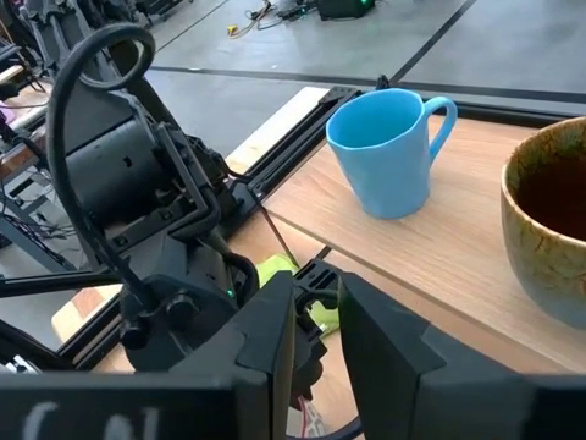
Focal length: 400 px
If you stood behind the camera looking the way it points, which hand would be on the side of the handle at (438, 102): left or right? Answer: right
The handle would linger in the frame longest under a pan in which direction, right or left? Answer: right
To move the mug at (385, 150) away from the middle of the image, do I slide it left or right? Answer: right
